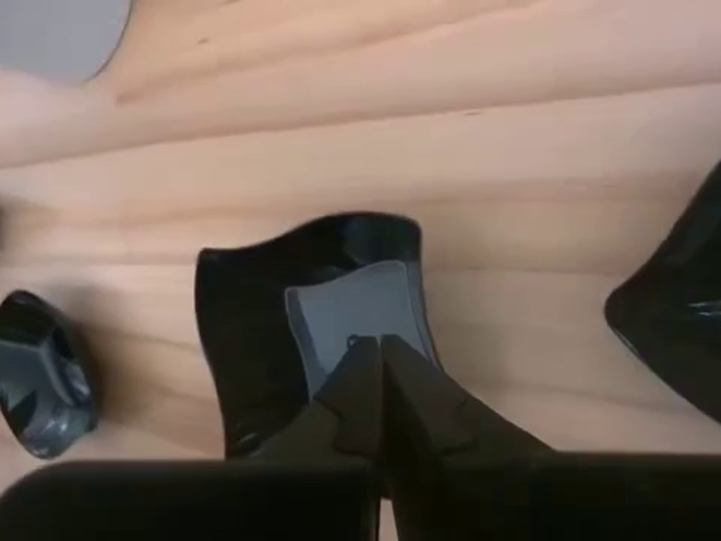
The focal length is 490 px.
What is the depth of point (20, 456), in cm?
31.9
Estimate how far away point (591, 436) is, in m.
0.149
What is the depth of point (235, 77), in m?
0.205
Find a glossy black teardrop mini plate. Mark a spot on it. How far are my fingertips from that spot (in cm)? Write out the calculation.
Where the fingertips would meet: at (380, 357), depth ≈ 10.9 cm
Glossy black teardrop mini plate: at (41, 368), depth ≈ 25.1 cm
Ahead = object depth − fingertip depth = 25.1 − 10.9 = 14.2 cm
Right of the fingertips ≈ -16.2 cm
Down from the fingertips ≈ 3.0 cm
Straight-line distance = √(ahead² + right² + down²) = √(14.2² + (-16.2)² + 3.0²) = 21.8 cm
